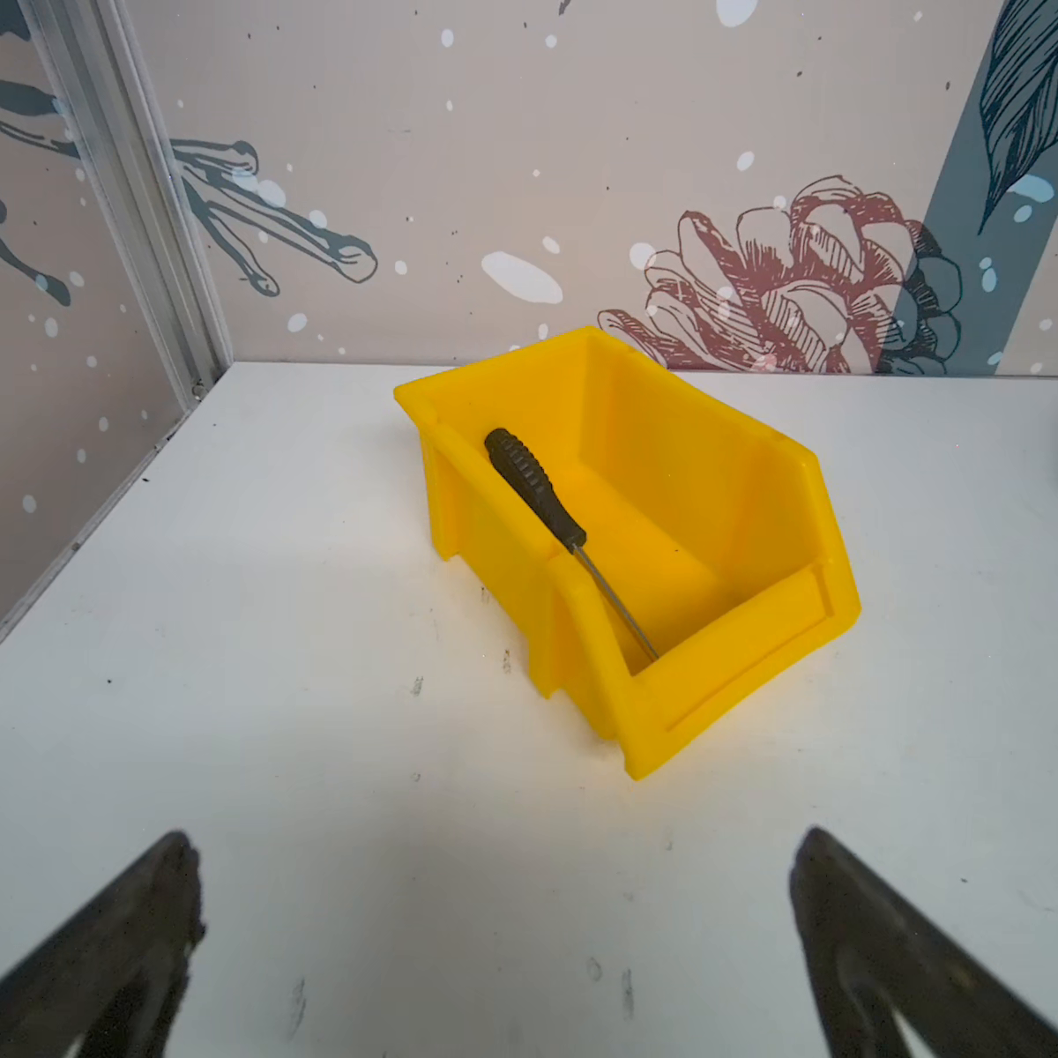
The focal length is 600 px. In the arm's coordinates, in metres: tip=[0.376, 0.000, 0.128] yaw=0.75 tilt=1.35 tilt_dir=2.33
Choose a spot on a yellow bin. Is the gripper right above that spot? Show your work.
Yellow bin: at (696, 497)
Spot straight below the gripper: (496, 1051)
Error right in the picture ≈ 0.100 m
Error up in the picture ≈ 0.185 m
Picture right, in the arm's axes = (cos(yaw), sin(yaw)) = (cos(0.75), sin(0.75)) = (0.732, 0.682)
Picture up, in the arm's axes = (-sin(yaw), cos(yaw)) = (-0.682, 0.732)
Move = error right * picture right + error up * picture up = 0.100 * (0.732, 0.682) + 0.185 * (-0.682, 0.732) = (-0.053, 0.204) m
Goal = tip + move = (0.376, 0.000) + (-0.053, 0.204) = (0.323, 0.204) m
Distance to move = sqrt((-0.053)^2 + 0.204^2) = 0.211 m
Lined up (within 0.02 m)? 0.211 >= 0.02, so no
